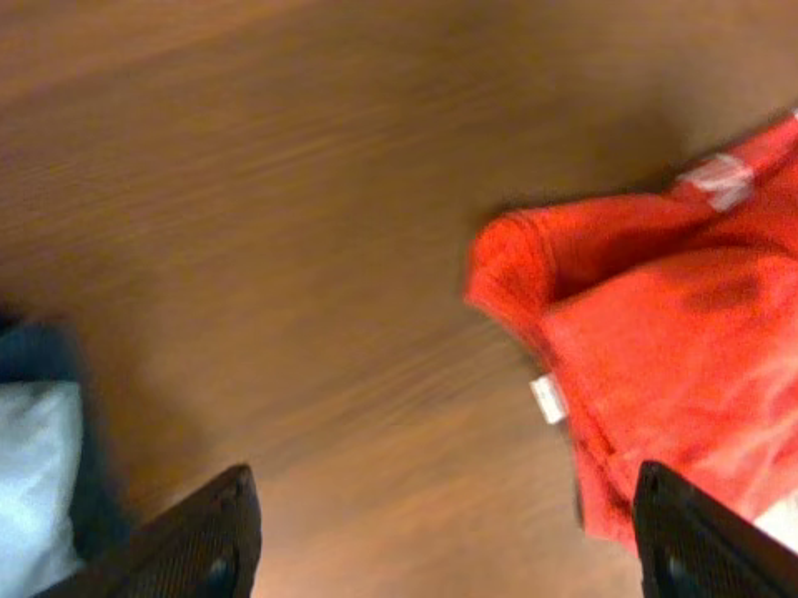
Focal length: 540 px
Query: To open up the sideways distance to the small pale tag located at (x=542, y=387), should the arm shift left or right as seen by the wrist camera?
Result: Left
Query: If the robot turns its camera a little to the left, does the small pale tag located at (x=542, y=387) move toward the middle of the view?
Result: No
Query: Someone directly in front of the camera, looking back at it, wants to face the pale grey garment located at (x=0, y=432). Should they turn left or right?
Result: Right
